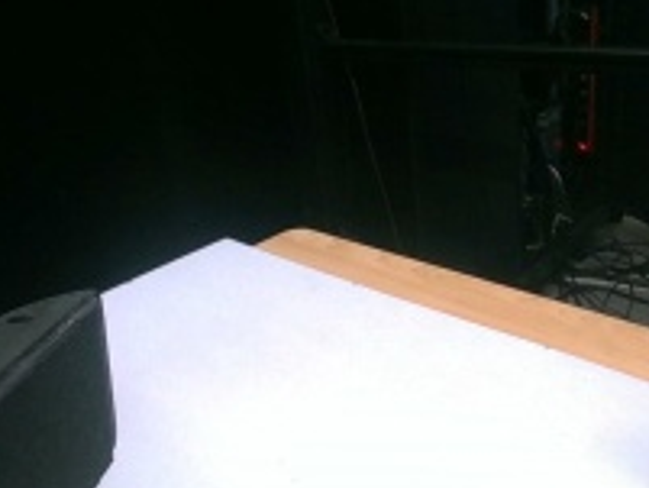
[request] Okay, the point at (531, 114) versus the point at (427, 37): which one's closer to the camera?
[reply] Looks like the point at (427, 37).
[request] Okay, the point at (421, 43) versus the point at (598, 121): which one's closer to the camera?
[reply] Looks like the point at (421, 43).
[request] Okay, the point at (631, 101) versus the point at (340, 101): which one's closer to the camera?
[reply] Looks like the point at (340, 101).
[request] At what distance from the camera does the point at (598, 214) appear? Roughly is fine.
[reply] That's 2.0 m.
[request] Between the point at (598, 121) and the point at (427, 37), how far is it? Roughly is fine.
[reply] I get 0.8 m.
